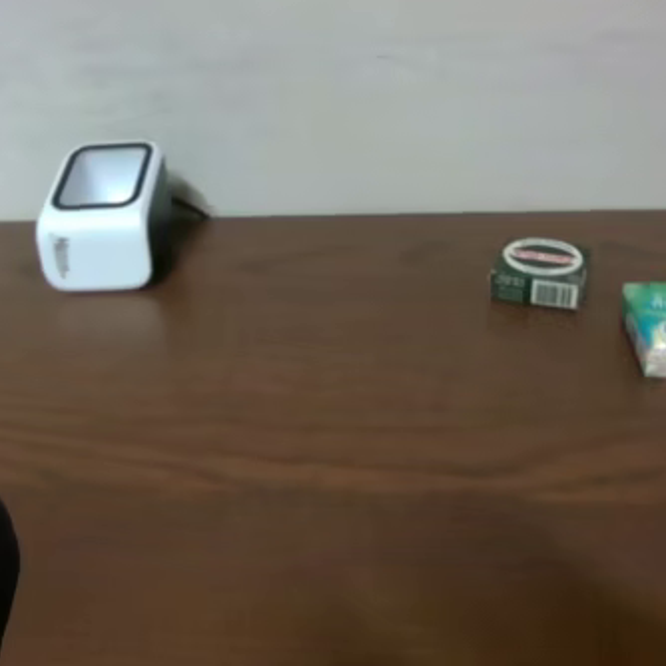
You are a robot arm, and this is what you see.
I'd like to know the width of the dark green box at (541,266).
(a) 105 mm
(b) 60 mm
b
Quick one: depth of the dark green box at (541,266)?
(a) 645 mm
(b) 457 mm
b
